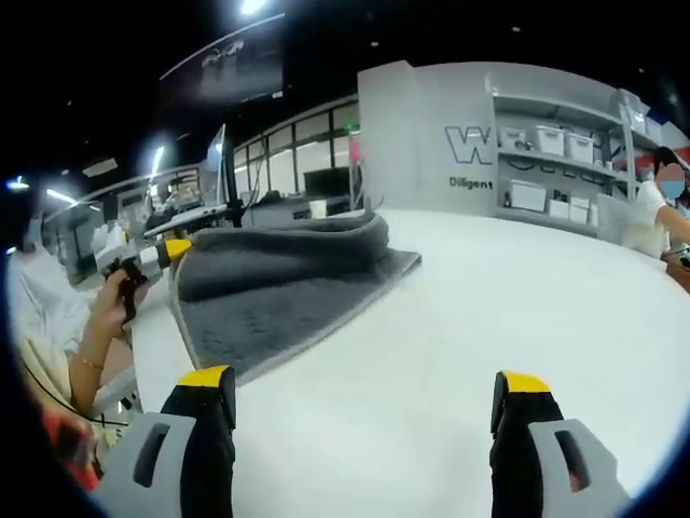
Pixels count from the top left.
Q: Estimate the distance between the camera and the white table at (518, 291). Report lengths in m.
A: 0.274 metres
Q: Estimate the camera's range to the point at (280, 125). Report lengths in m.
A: 3.879 metres
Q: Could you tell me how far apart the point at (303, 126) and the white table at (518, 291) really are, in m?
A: 4.639 metres
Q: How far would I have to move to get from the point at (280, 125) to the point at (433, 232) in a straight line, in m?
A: 4.728 metres
